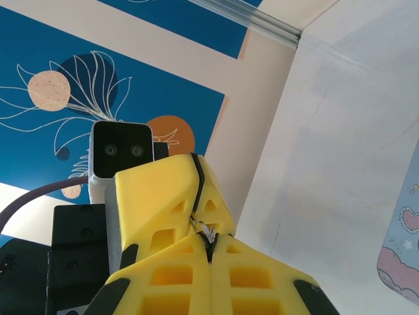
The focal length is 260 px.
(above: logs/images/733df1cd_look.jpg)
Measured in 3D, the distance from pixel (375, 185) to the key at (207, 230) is 11.7 inches.
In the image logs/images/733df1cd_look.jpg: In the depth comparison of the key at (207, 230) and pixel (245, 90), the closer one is the key at (207, 230).
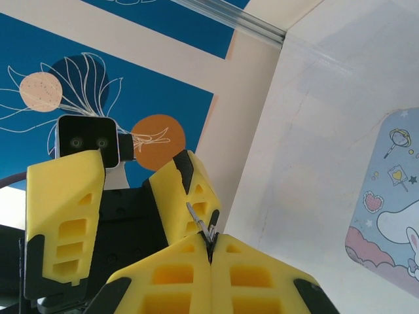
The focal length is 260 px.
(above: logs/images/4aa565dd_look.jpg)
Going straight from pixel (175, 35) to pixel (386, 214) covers 27.5 inches.
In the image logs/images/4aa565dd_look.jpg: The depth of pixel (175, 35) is 28.7 inches.
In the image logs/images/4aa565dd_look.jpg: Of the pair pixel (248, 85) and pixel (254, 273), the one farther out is pixel (248, 85).
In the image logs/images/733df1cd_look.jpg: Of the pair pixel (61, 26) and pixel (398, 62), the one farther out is pixel (61, 26).
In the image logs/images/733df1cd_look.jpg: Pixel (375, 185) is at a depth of 12.2 inches.
